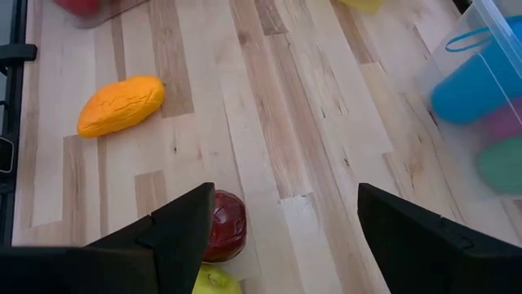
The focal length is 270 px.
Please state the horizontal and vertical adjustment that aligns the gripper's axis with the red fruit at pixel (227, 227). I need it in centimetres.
It's 4.5 centimetres left and 10.9 centimetres down in the gripper's frame.
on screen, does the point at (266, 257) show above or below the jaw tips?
The point at (266, 257) appears below the jaw tips in the photo.
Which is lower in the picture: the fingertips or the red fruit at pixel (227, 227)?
In the picture, the red fruit at pixel (227, 227) appears lower than the fingertips.
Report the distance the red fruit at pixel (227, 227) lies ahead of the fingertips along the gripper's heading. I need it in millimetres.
The red fruit at pixel (227, 227): 122 millimetres.
